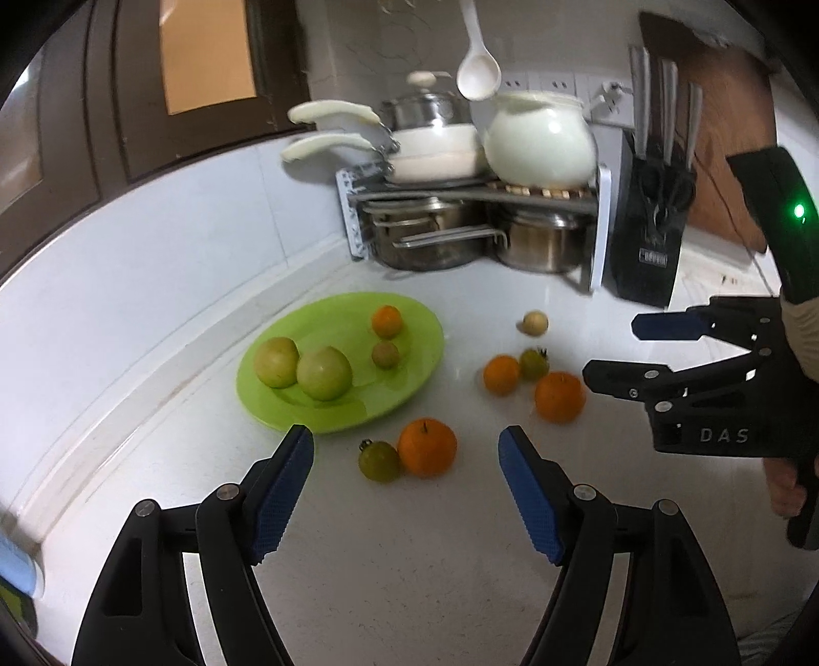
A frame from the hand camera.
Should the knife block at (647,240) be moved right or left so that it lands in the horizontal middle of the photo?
Left
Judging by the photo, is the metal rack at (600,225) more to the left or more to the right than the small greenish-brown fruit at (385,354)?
Right
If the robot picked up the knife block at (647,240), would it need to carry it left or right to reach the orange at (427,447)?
Left
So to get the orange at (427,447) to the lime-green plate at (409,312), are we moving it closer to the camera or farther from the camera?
Farther
